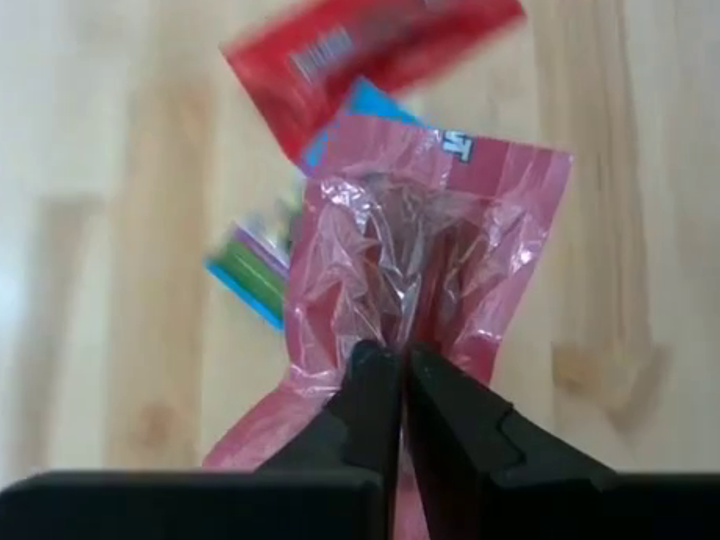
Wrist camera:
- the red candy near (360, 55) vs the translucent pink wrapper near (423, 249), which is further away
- Of the red candy near (360, 55) and the translucent pink wrapper near (423, 249), the one sitting further away is the red candy.
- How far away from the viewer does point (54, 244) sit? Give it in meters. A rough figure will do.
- The distance between the lens and point (54, 244) is 0.22 meters.
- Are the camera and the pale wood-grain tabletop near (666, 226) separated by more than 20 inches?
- no
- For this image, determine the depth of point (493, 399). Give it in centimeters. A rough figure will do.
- Measured from the camera, point (493, 399) is 8 centimeters away.
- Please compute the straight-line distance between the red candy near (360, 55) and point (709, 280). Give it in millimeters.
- Straight-line distance, the red candy near (360, 55) to point (709, 280): 152 millimeters.
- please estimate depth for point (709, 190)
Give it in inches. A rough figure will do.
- The camera sees point (709, 190) at a depth of 7 inches.
